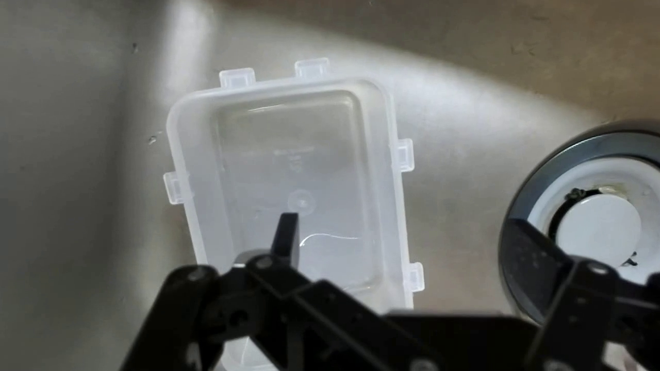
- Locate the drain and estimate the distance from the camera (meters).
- 598,227, 0.333 metres
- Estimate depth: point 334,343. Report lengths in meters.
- About 0.081 metres.
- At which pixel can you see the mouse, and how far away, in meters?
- No mouse in view, so I can't say.
